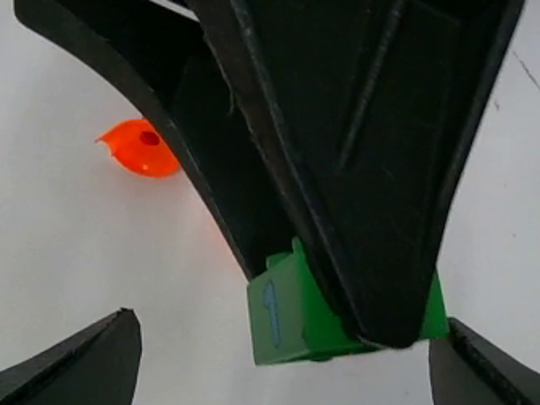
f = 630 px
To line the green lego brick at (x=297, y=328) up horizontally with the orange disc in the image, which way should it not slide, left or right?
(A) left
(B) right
B
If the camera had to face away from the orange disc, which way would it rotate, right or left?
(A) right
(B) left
A
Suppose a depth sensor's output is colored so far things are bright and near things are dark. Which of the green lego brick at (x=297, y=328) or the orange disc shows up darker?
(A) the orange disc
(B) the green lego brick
B
